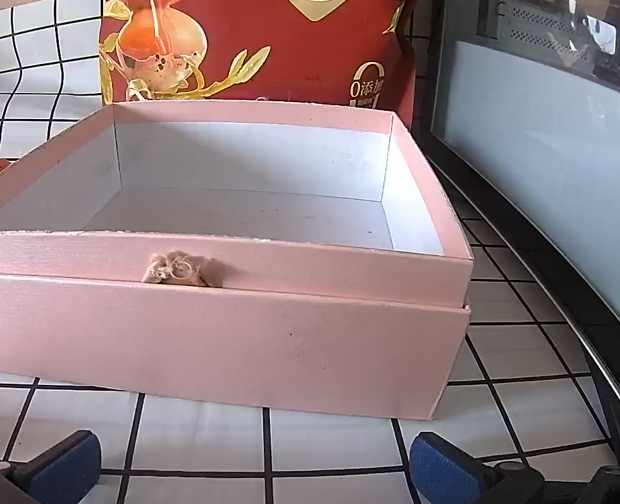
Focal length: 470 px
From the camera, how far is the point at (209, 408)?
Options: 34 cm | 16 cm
16 cm
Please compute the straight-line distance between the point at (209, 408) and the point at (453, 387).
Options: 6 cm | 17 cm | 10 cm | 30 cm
10 cm
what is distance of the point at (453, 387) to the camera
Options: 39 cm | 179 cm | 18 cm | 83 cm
18 cm
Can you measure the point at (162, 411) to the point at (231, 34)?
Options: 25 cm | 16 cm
25 cm
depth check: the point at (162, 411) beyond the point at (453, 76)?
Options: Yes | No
No
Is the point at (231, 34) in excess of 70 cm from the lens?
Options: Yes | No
No
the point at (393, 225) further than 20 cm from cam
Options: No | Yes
Yes
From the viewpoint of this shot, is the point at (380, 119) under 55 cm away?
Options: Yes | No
Yes
